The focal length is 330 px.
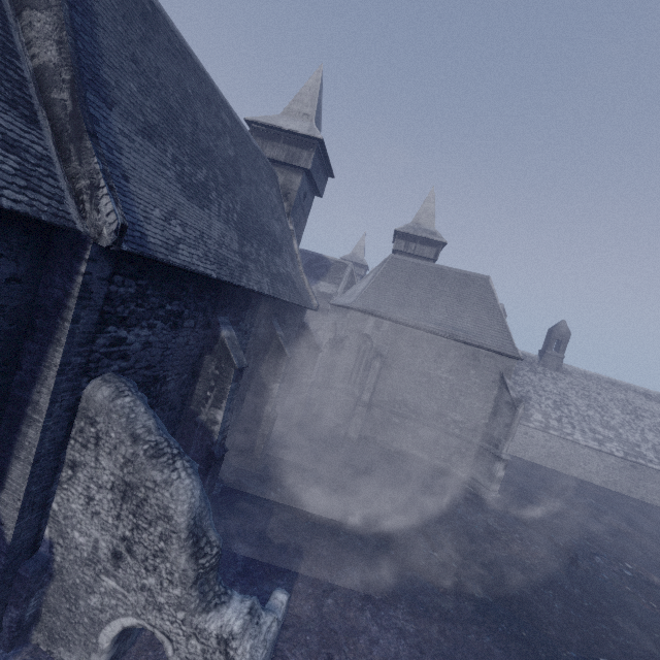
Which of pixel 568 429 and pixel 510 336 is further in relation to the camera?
pixel 568 429

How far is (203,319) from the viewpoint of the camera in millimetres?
8469

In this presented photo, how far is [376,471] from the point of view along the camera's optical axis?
16672 mm

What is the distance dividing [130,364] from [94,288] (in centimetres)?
185

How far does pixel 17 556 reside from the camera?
5.34 m

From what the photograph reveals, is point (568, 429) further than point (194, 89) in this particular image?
Yes

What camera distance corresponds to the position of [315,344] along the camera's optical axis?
59.0 ft

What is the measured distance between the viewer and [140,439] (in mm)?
5410

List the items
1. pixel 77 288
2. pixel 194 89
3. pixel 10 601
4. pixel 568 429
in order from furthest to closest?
pixel 568 429, pixel 194 89, pixel 10 601, pixel 77 288

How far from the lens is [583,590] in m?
12.1

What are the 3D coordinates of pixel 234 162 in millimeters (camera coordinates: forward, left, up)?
(11625, 3360, 5903)

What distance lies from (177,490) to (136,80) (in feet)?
26.5

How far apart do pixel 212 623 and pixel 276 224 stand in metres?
14.0

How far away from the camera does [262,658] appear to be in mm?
4977

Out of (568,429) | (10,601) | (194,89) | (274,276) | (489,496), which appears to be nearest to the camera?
(10,601)

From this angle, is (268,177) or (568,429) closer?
(268,177)

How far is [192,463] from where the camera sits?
5766 mm

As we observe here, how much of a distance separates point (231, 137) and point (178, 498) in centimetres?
1177

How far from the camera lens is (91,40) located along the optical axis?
580 centimetres

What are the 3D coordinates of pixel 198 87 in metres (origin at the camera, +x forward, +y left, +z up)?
(10.00, 3.98, 7.36)

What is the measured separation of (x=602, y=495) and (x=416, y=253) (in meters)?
23.2

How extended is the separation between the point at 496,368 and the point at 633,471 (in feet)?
65.4

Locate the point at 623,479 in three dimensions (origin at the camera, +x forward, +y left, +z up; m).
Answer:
(26.91, -23.92, -12.15)
